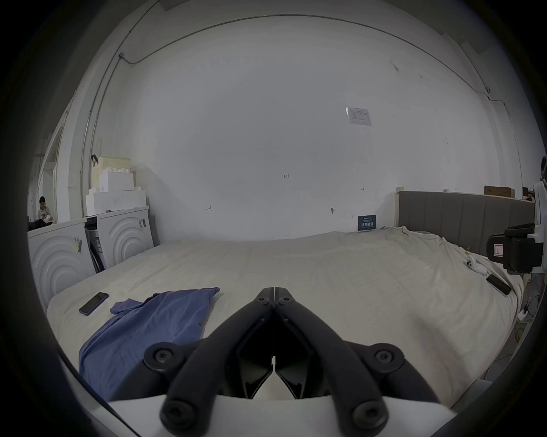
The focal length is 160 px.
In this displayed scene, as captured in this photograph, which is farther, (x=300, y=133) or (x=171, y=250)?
(x=300, y=133)

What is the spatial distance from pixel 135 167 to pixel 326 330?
1.997 meters

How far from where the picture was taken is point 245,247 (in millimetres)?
1023

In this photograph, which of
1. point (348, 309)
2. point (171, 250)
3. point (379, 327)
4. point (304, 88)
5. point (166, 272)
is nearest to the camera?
point (379, 327)

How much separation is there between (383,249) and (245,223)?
969mm

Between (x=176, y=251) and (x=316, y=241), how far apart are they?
3.066ft

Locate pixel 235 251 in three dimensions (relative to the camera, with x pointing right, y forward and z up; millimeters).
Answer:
(-233, 945, -197)

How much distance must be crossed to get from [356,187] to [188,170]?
4.590 ft

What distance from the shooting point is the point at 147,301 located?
363 millimetres

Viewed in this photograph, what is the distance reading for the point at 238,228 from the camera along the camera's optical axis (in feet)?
4.143

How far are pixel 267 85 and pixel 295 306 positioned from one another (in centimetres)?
154.3

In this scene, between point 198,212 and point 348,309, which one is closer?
point 348,309

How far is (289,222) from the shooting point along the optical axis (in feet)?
4.047

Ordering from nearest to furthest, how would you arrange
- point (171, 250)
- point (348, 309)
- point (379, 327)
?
1. point (379, 327)
2. point (348, 309)
3. point (171, 250)

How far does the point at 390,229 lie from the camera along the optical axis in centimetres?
103.3

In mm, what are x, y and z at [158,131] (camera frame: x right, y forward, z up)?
(-1140, 1172, 867)

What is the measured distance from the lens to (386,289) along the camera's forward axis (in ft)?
1.367

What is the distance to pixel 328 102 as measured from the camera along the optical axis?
1.063 metres

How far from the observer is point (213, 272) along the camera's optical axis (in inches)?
25.95

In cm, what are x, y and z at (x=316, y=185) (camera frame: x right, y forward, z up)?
(32.2, 118.3, 25.7)

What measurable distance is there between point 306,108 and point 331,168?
0.542 metres

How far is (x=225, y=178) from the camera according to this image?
3.981ft
